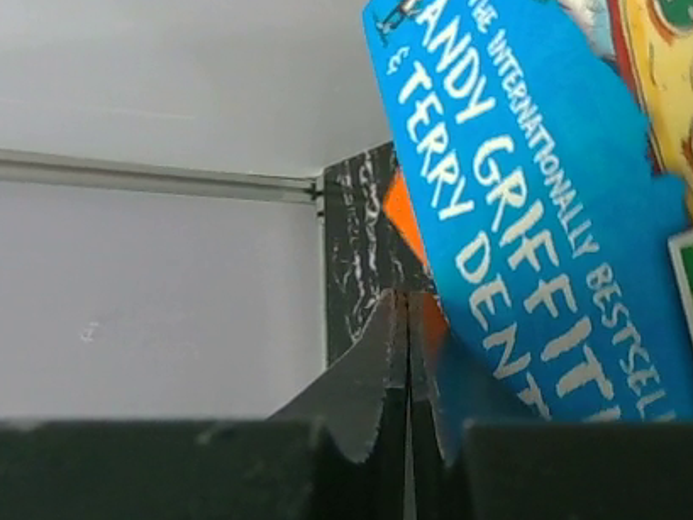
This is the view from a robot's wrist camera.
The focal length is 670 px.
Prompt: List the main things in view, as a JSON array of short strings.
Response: ["book with white lettering", "black marbled surface", "orange item", "pale panels", "metal strip", "yellow item with red edge", "gripper"]

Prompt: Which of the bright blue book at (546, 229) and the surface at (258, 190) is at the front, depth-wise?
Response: bright blue book at (546, 229)

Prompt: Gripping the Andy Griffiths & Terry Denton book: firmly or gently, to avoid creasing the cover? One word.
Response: Gently

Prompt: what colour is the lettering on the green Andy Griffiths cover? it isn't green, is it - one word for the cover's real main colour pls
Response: Blue

